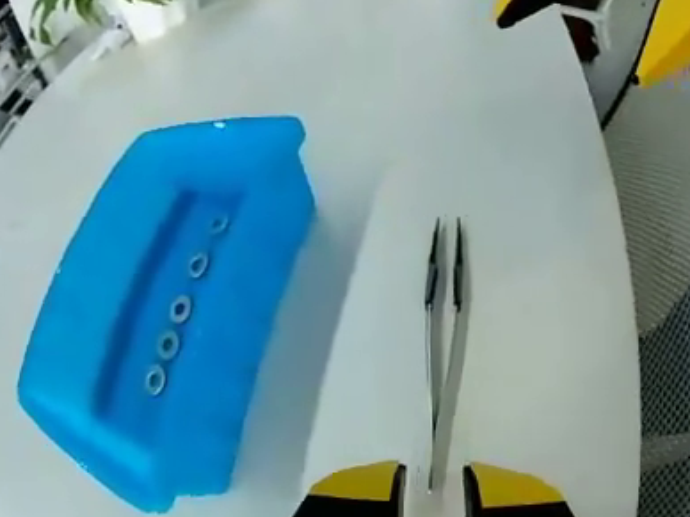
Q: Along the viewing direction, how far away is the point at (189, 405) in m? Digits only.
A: 0.114
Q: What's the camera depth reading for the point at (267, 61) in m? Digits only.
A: 0.320
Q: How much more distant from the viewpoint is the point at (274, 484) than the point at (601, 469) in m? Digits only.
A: 0.031
